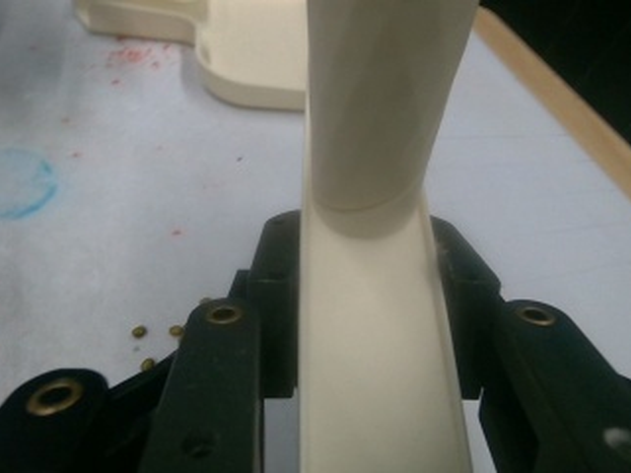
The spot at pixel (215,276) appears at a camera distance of 19.5 centimetres.
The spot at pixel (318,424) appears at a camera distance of 7.0 centimetres.
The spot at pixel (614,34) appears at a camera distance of 117.1 centimetres.
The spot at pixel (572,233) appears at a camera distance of 26.7 centimetres.
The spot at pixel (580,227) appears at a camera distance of 27.2 centimetres.
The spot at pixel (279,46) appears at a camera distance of 32.9 centimetres.
